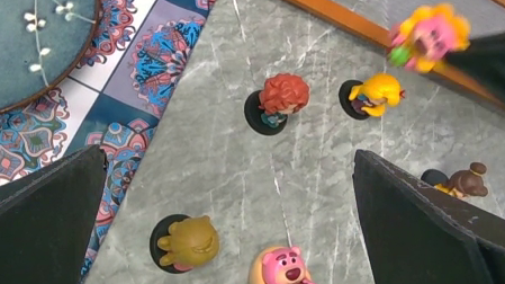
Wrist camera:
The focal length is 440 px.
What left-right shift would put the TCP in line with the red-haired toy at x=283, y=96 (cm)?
Right by 3.7 centimeters.
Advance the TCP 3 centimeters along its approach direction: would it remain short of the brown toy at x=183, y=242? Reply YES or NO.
YES.
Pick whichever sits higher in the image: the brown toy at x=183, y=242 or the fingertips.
The fingertips.
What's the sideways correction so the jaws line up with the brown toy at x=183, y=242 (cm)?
Left by 3.9 centimeters.
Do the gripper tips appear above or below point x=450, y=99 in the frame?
Below.
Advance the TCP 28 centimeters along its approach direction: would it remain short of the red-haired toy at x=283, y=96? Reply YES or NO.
NO.
